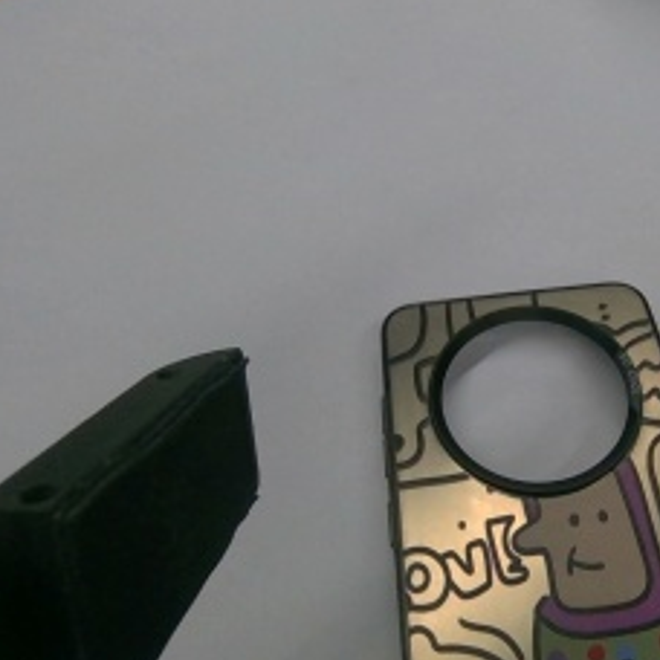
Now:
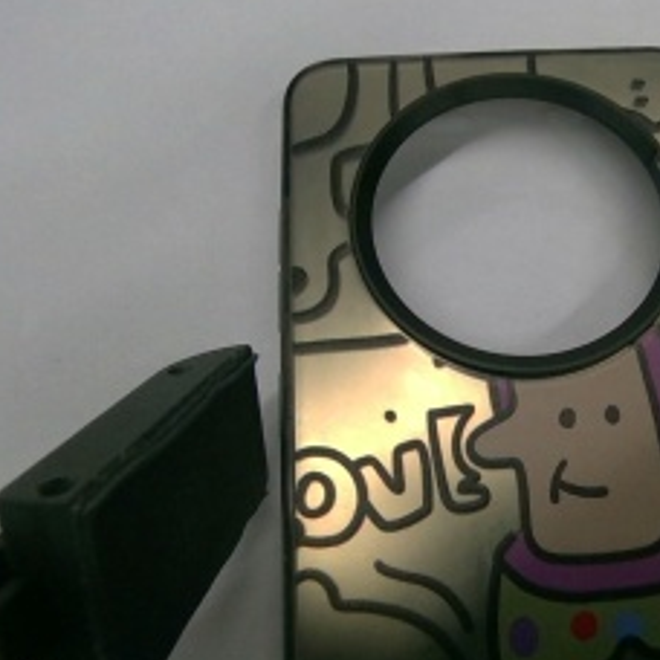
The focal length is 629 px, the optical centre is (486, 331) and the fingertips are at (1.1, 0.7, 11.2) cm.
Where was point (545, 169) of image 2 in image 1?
[547, 364]
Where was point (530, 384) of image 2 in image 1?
[548, 499]
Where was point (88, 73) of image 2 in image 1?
[252, 320]
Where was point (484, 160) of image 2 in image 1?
[508, 360]
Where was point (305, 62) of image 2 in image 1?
[393, 306]
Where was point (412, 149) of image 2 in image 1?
[462, 356]
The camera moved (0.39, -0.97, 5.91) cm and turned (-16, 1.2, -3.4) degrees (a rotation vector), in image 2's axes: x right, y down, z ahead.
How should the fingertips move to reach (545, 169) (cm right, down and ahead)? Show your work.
Same point in image 1: (547, 364)
Lens distortion: small
Corrected for the turn = (547, 364) rotated by (16, -1.2, 3.4) degrees = (538, 189)
Disparity in y = 189 − 169 = 20 px
Pixels from centre = 189 − 331 = -142 px
Depth = (focal length × move down − pixels from centre × move ahead) / disparity = (629 × (-0.97) − (-142) × 5.91) / 20 = (-610.13 − (-839.22)) / 20 = 229.09 / 20 = 11.5 cm
Right of the camera = (x − centre x) × depth / focal length = (545 − 486) × 11.5 / 629 = 1.1 cm
Down from the camera = (y − centre y) × depth / focal length = (169 − 331) × 11.5 / 629 = -3.0 cm
From the fingertips = (right, down, depth) − fingertips = (1.1, -3.0, 11.5) − (1.1, 0.7, 11.2) = (0.0, -3.7, 0.3) cm
Would the fingertips close on that exact spot? no
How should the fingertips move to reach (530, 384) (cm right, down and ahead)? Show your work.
Same point in image 1: (548, 499)
Lens distortion: small
Corrected for the turn = (548, 499) rotated by (16, -1.2, 3.4) degrees = (528, 322)
Disparity in y = 322 − 384 = -62 px
Pixels from centre = 322 − 331 = -9 px
Depth = (focal length × move down − pixels from centre × move ahead) / disparity = (629 × (-0.97) − (-9) × 5.91) / (-62) = (-610.13 − (-53.19)) / (-62) = -556.94 / (-62) = 9.0 cm
Right of the camera = (x − centre x) × depth / focal length = (530 − 486) × 9.0 / 629 = 0.6 cm
Down from the camera = (y − centre y) × depth / focal length = (384 − 331) × 9.0 / 629 = 0.8 cm
From the fingertips = (right, down, depth) − fingertips = (0.6, 0.8, 9.0) − (1.1, 0.7, 11.2) = (-0.5, 0.1, -2.2) cm
Would the fingertips close on that exact spot? yes
